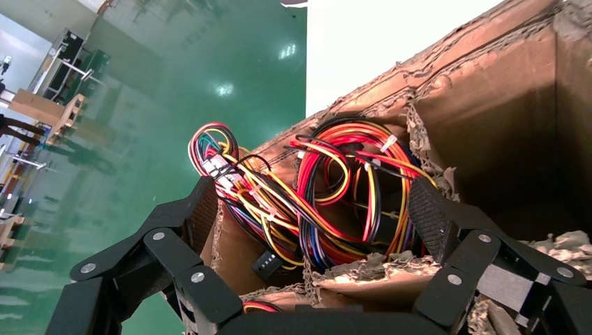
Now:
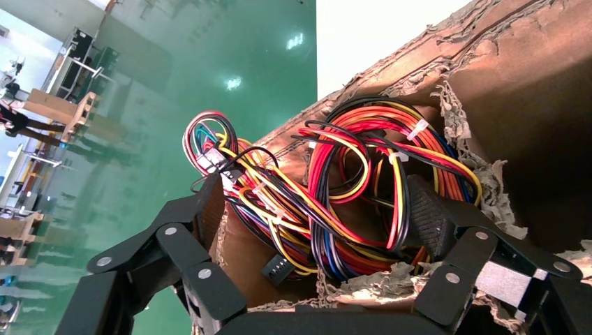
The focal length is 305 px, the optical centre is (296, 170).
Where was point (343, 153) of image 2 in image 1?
[327, 162]
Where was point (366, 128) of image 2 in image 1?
[347, 141]
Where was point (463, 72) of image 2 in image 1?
[425, 100]
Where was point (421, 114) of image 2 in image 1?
[391, 131]
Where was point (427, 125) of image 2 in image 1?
[396, 139]
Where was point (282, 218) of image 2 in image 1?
[274, 216]
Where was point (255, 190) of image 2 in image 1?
[251, 192]
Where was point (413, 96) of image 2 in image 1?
[385, 117]
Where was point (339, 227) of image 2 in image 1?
[324, 224]
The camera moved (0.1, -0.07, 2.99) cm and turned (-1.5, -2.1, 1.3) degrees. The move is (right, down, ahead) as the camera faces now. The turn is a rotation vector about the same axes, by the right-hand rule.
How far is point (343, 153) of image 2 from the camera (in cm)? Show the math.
Match in image 1: (327, 162)
Lens distortion: small
With the camera's turn undone = (327, 162) rotated by (1.5, 2.1, -1.3) degrees = (338, 153)
Disparity in x = 338 - 343 = -5 px, too small to triangulate
Estimated depth ≈ 16.7 cm
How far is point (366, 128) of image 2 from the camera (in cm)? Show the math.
Match in image 1: (347, 141)
Lens distortion: small
With the camera's turn undone = (347, 141) rotated by (1.5, 2.1, -1.3) degrees = (358, 131)
Disparity in x = 358 - 366 = -8 px, too small to triangulate
Estimated depth ≈ 15.4 cm
